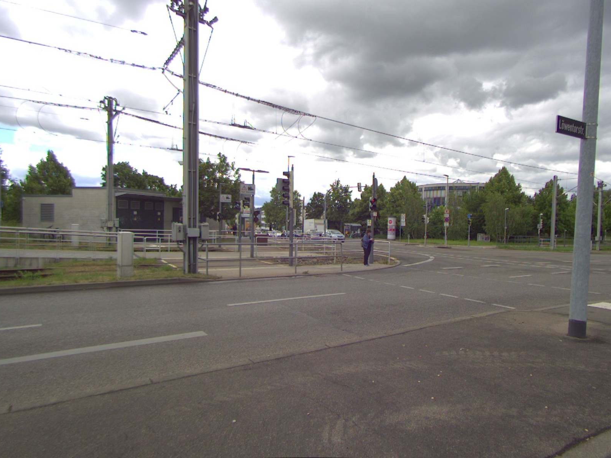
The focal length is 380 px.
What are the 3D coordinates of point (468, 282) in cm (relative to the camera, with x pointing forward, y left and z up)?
(1076, -470, -147)

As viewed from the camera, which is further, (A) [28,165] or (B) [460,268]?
(A) [28,165]

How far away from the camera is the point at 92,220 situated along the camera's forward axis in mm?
27262

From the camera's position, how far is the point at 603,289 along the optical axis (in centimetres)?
986

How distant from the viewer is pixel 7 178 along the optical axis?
30.3 meters

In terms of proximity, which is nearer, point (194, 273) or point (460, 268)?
point (194, 273)

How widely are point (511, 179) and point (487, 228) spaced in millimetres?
15786

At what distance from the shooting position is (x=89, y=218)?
27.3 metres

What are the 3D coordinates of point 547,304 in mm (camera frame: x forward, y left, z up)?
(7537, -4892, -1472)

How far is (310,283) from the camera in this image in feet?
32.4

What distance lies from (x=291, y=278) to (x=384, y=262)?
21.3 feet

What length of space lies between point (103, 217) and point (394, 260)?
16803 mm

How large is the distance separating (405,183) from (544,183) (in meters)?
26.1

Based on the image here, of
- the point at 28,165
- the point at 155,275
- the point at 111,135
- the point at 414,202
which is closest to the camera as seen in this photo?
the point at 155,275

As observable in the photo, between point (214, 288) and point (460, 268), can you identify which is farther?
point (460, 268)

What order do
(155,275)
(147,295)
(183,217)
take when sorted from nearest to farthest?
(147,295), (155,275), (183,217)

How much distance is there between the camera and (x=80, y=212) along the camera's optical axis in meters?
27.6

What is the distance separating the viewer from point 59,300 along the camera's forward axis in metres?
7.25

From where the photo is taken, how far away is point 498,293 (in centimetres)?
902

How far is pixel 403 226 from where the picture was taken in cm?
6253

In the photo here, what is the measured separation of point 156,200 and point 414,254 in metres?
21.2

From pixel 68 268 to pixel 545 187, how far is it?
74.8 m

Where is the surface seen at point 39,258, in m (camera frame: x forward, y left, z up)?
(14.00, 9.81, -1.06)
